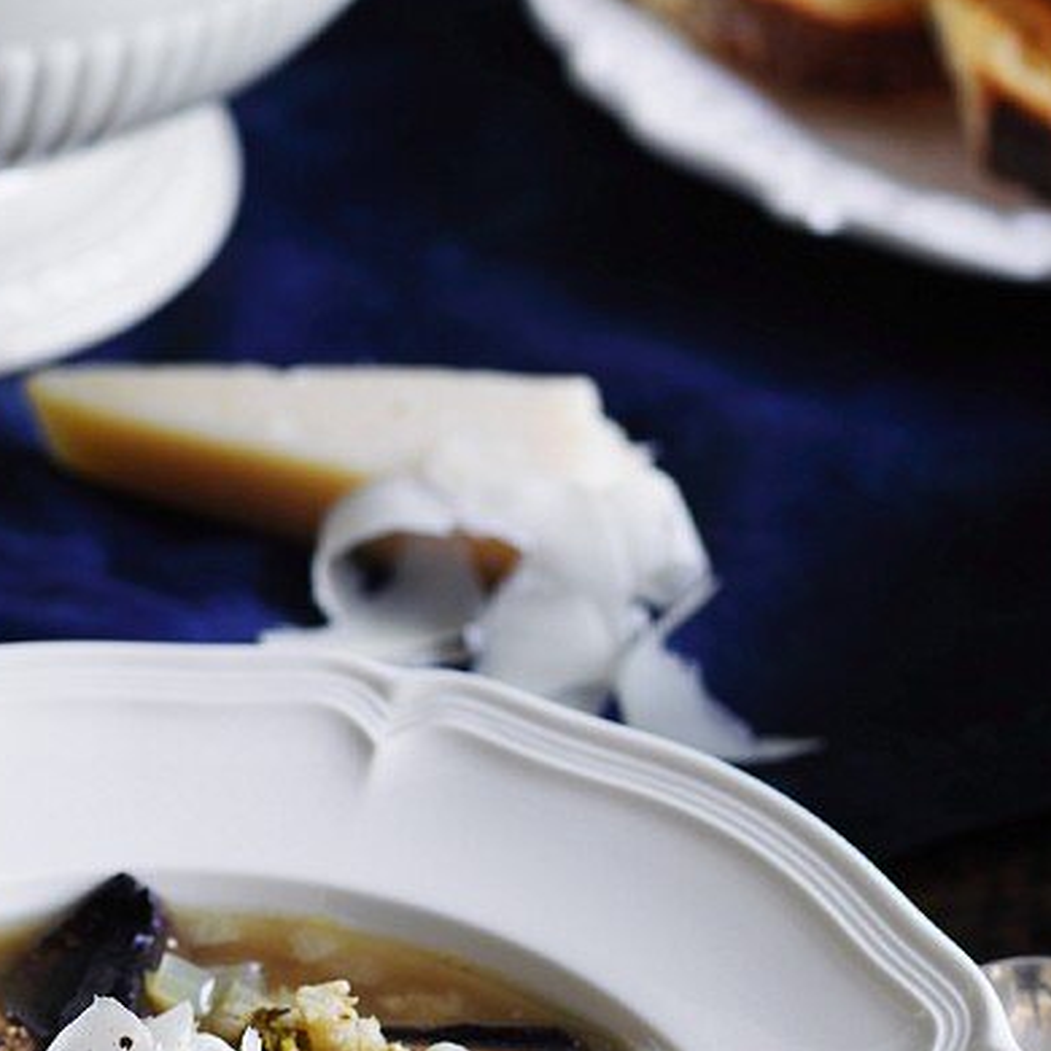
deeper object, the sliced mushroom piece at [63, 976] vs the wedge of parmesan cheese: the wedge of parmesan cheese
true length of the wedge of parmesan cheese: 4.2 inches
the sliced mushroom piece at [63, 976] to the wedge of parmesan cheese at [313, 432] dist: 6.5 inches
